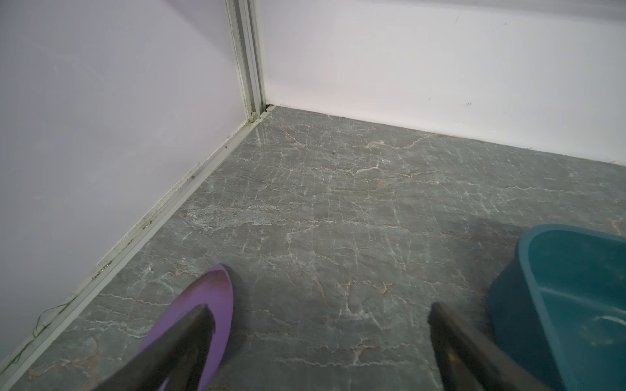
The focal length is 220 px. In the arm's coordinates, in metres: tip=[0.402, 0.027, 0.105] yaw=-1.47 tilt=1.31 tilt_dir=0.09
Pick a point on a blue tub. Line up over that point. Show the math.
Blue tub: at (557, 294)
Where the gripper would land: (311, 374)
Error right in the picture ≈ 0.211 m
Error up in the picture ≈ 0.047 m
Picture right, in the arm's axes = (cos(yaw), sin(yaw)) = (cos(-1.47), sin(-1.47)) = (0.101, -0.995)
Picture up, in the arm's axes = (-sin(yaw), cos(yaw)) = (0.995, 0.101)
Move = error right × picture right + error up × picture up = 0.211 × (0.101, -0.995) + 0.047 × (0.995, 0.101) = (0.068, -0.205) m
New position = tip + move = (0.402, 0.027) + (0.068, -0.205) = (0.470, -0.178) m
Distance to move = √(0.068² + (-0.205)²) = 0.216 m
Already lined up (within 0.02 m)? 0.216 ≥ 0.02, so no
